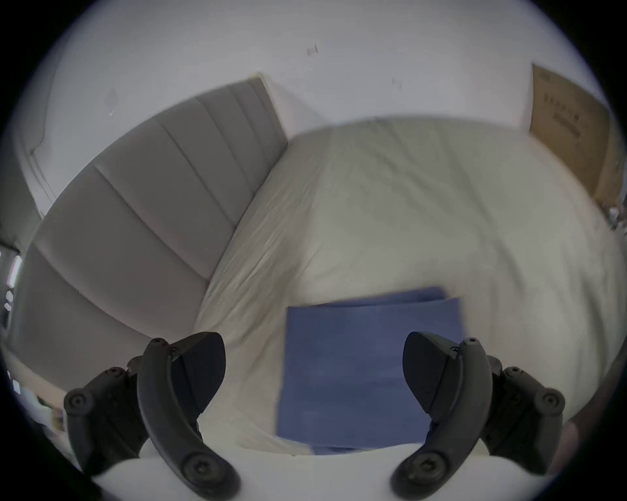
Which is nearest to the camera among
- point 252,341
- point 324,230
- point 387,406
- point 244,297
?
point 387,406

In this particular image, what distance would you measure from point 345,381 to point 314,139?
35.21 inches

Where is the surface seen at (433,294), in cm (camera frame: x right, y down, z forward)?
(17.5, 6.3, 23.1)

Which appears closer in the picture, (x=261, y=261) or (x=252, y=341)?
(x=252, y=341)

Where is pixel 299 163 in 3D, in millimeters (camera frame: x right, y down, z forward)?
(-51, -319, 622)

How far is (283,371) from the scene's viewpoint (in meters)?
0.221

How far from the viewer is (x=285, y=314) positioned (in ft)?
0.919

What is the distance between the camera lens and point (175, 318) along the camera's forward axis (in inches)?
10.95

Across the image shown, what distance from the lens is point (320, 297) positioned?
28.3 cm

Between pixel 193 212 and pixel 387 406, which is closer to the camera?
pixel 387 406

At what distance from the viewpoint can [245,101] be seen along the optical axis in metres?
0.478

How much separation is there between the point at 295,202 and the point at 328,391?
412 mm

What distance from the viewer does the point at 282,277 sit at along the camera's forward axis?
32.7 centimetres

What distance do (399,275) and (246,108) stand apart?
674 millimetres

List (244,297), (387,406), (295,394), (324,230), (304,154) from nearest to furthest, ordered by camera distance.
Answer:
(387,406) → (295,394) → (244,297) → (324,230) → (304,154)

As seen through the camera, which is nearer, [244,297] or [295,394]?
[295,394]

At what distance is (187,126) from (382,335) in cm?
54.6

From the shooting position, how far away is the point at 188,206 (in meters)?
0.322

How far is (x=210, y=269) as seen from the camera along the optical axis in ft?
1.244

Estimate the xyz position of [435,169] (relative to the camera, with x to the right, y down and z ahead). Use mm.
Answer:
(325, -219, 399)

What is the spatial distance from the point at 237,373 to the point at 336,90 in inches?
40.98

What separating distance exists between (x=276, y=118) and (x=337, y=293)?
84.1 cm

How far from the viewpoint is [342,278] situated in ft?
0.962
